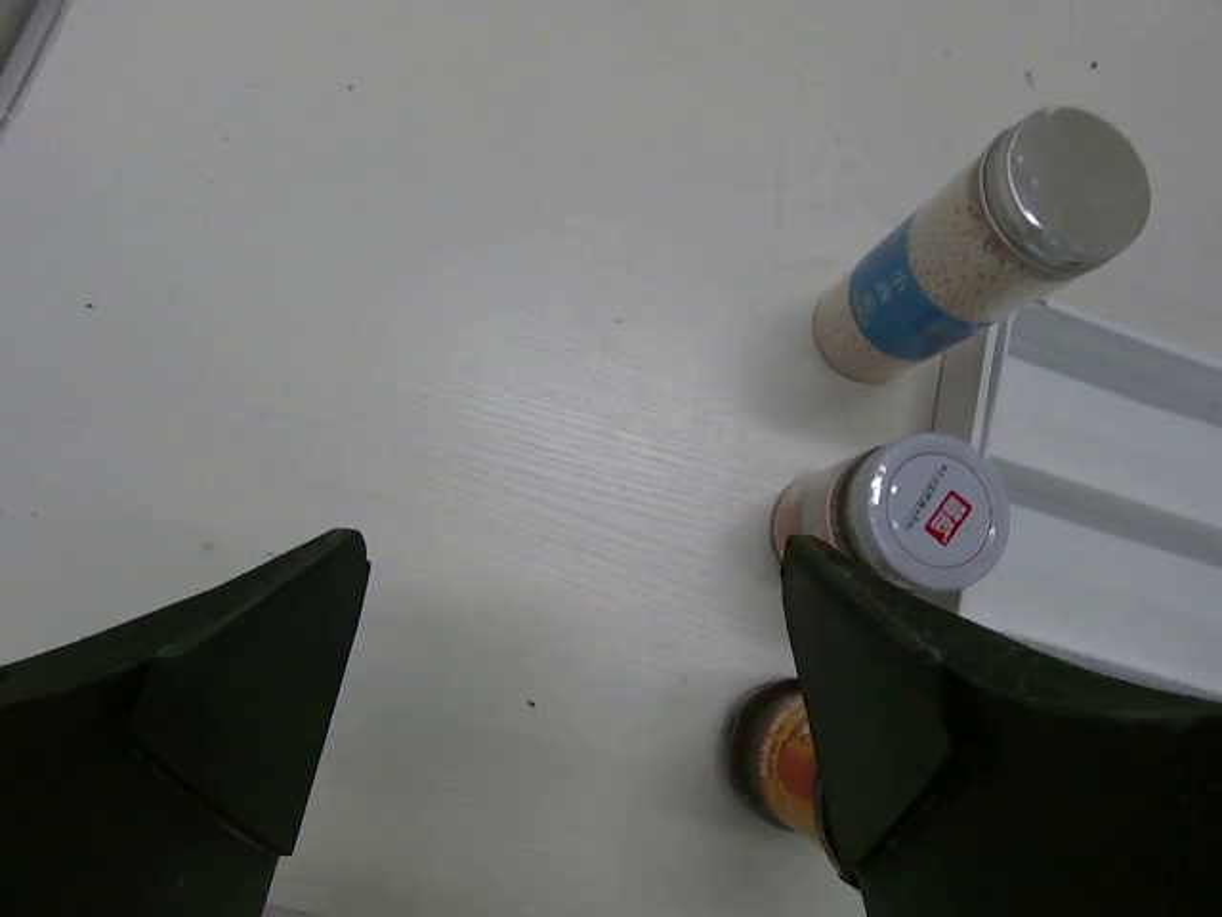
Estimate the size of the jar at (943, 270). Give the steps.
True span ≈ 15.5 cm
Edges: (821, 353), (1131, 146)
Span in pixels = √((1131 − 821)² + (353 − 146)²) = 373 px
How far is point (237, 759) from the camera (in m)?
0.100
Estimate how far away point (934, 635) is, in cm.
9.1
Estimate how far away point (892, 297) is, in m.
0.323
